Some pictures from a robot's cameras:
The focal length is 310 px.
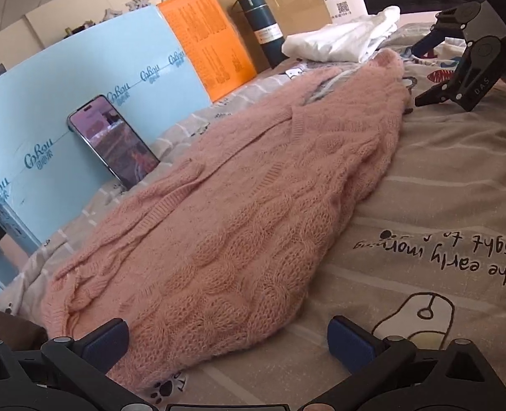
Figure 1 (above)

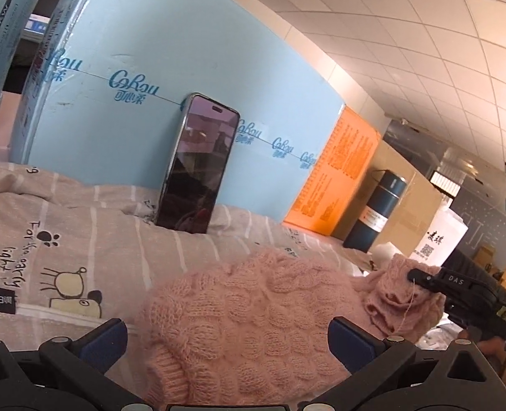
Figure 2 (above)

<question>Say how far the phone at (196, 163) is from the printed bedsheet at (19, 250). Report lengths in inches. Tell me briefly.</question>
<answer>Best guess: 8.2 in.</answer>
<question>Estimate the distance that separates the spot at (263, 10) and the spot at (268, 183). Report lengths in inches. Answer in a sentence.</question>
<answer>I get 170.6 in.</answer>
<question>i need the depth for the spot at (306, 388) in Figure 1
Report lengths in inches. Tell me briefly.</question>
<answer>Roughly 4.8 in from the viewpoint.</answer>
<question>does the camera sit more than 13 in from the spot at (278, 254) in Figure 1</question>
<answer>No.</answer>
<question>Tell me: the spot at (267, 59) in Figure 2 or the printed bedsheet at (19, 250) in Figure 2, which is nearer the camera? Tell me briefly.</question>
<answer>The printed bedsheet at (19, 250) in Figure 2.</answer>
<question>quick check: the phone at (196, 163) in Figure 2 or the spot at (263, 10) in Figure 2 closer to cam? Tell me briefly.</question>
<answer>The phone at (196, 163) in Figure 2, I think.</answer>
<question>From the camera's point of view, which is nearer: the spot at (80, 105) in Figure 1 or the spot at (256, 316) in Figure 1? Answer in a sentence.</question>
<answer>Pretty sure it's the spot at (256, 316) in Figure 1.</answer>
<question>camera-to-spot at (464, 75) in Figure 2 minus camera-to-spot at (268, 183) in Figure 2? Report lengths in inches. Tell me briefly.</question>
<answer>Roughly 85.3 in.</answer>
